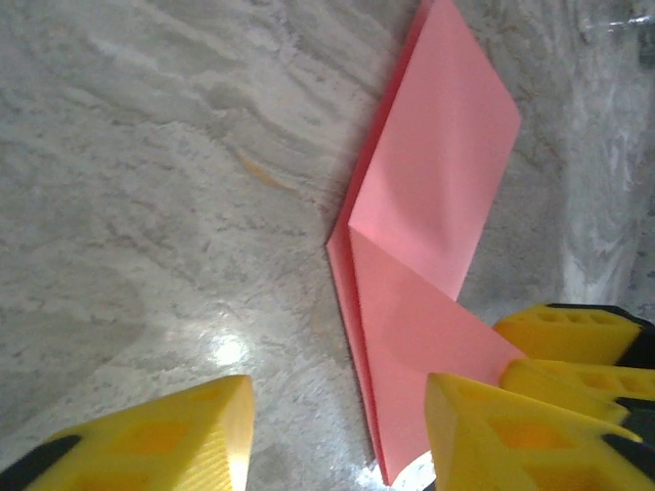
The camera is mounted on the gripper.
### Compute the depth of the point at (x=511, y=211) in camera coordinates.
233 millimeters

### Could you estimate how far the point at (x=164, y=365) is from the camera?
105 millimeters

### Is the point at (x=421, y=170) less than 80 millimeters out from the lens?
No

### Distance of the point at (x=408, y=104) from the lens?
141 millimeters

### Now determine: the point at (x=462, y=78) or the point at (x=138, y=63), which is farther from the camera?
The point at (x=462, y=78)

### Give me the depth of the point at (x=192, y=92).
95 millimeters

